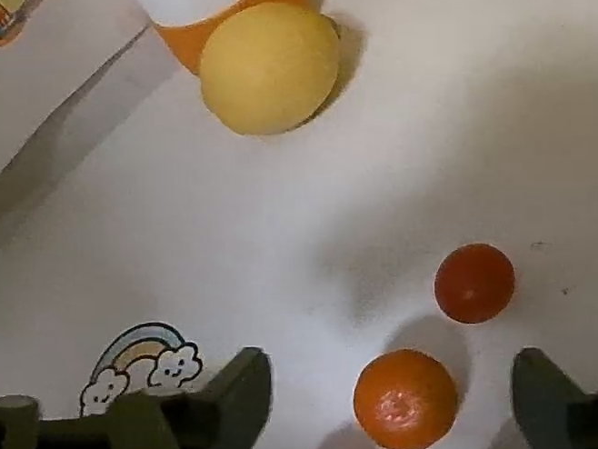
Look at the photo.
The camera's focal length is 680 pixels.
Query: Which is closer to the camera if you compare the big yellow-green fruit located at 273,64 and the small orange fruit located at 404,400?
Result: That's the small orange fruit.
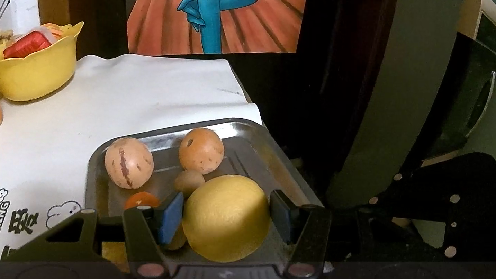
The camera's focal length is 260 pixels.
Query: Which is closer to the camera if you compare the tan round fruit located at 226,216 and the metal tray?
Result: That's the tan round fruit.
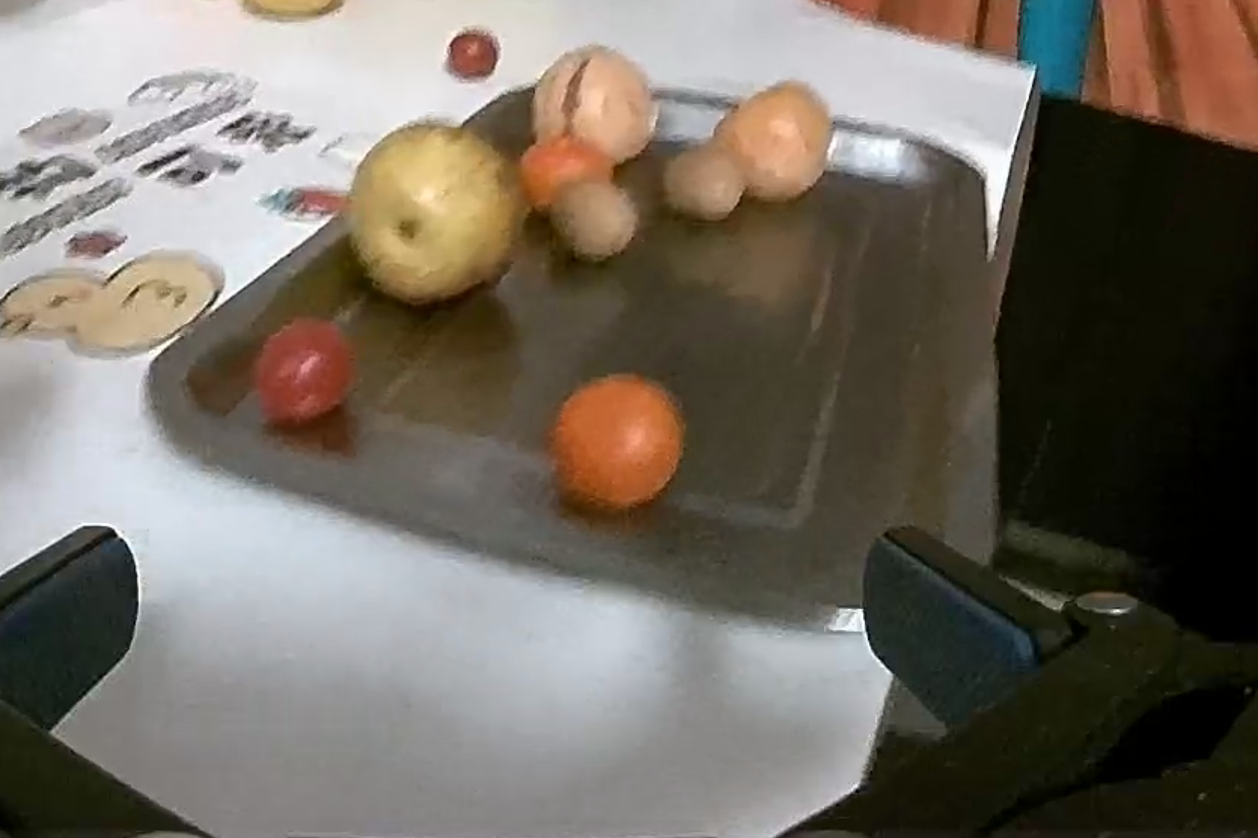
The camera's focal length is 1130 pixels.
Query: Which is closer to the camera if you compare the orange located at 616,434 and the metal tray?
Result: That's the orange.
